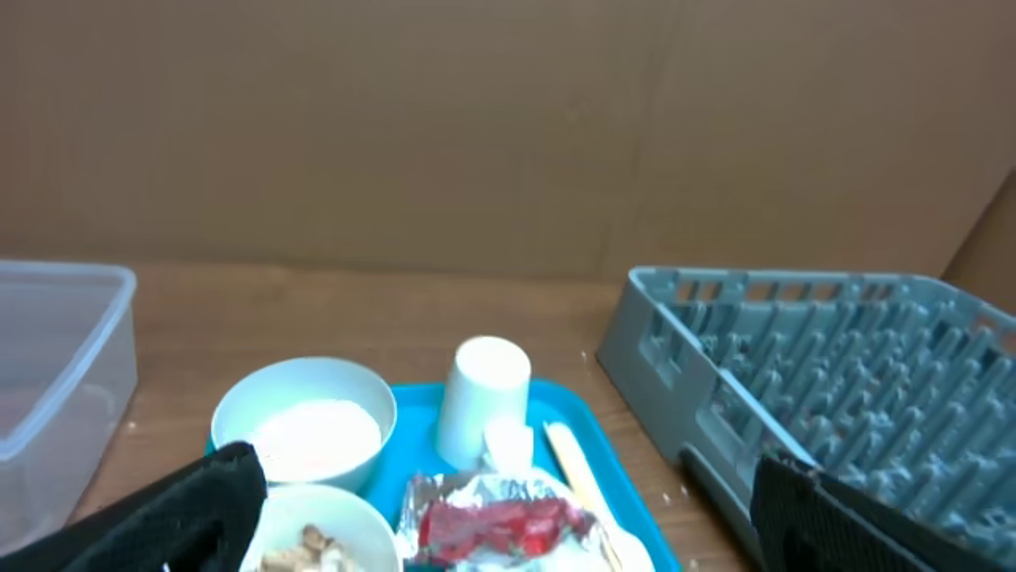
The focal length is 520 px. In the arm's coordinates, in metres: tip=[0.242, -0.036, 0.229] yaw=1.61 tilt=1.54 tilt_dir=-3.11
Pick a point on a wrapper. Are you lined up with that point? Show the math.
Wrapper: pixel (488, 521)
Spot straight below the gripper: below the picture
Offset right in the picture ≈ 0.023 m
Offset up in the picture ≈ 0.126 m
Picture right, in the arm's axes = (cos(yaw), sin(yaw)) = (cos(1.61), sin(1.61)) = (-0.039, 0.999)
Picture up, in the arm's axes = (-sin(yaw), cos(yaw)) = (-0.999, -0.039)
Move = offset right · picture right + offset up · picture up = 0.023 · (-0.039, 0.999) + 0.126 · (-0.999, -0.039) = (-0.127, 0.018) m
Target = tip + move = (0.242, -0.036) + (-0.127, 0.018) = (0.115, -0.018) m
Distance to move = √((-0.127)² + 0.018²) = 0.128 m
Lined up (within 0.02 m)? 0.128 ≥ 0.02, so no
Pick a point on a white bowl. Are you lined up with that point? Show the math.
White bowl: pixel (302, 506)
Spot straight below the gripper: below the picture
Offset right in the picture ≈ -0.085 m
Offset up in the picture ≈ 0.138 m
Picture right, in the arm's axes = (cos(yaw), sin(yaw)) = (cos(1.61), sin(1.61)) = (-0.039, 0.999)
Picture up, in the arm's axes = (-sin(yaw), cos(yaw)) = (-0.999, -0.039)
Move = offset right · picture right + offset up · picture up = -0.085 · (-0.039, 0.999) + 0.138 · (-0.999, -0.039) = (-0.135, -0.090) m
Target = tip + move = (0.242, -0.036) + (-0.135, -0.090) = (0.107, -0.126) m
Distance to move = √((-0.135)² + (-0.090)²) = 0.162 m
Lined up (within 0.02 m)? 0.162 ≥ 0.02, so no
